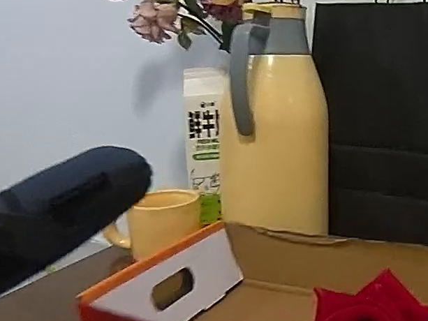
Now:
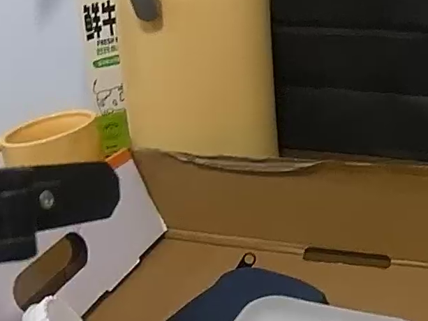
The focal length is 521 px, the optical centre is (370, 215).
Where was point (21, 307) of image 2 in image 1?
[156, 308]
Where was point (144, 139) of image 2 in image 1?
[233, 215]
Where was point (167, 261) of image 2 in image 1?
[241, 298]
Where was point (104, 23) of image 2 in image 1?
[203, 127]
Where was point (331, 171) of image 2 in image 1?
[361, 245]
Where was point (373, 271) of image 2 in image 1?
hidden
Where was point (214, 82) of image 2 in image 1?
[287, 182]
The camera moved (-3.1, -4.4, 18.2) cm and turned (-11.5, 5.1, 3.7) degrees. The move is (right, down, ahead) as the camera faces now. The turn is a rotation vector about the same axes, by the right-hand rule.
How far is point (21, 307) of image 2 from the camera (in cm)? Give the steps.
In image 1: (156, 308)
Lens distortion: too large to triangulate
Estimated depth ≈ 23.6 cm
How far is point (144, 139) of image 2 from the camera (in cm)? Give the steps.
In image 1: (233, 215)
Lens distortion: too large to triangulate
Estimated depth ≈ 42.0 cm
